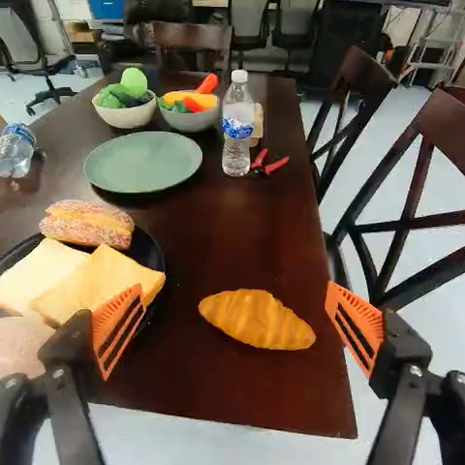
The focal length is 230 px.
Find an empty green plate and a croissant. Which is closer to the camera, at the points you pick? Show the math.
Empty green plate: pixel (144, 162), depth ≈ 52.9 cm
Croissant: pixel (257, 320), depth ≈ 25.9 cm
Depths: 25.9 < 52.9
Closer: croissant
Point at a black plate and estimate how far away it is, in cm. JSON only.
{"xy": [154, 254], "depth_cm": 35.0}
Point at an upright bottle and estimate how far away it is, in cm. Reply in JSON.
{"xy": [237, 125], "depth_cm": 42.1}
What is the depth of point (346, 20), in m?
2.229
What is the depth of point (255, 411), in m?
0.238
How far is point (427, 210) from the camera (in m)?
1.516
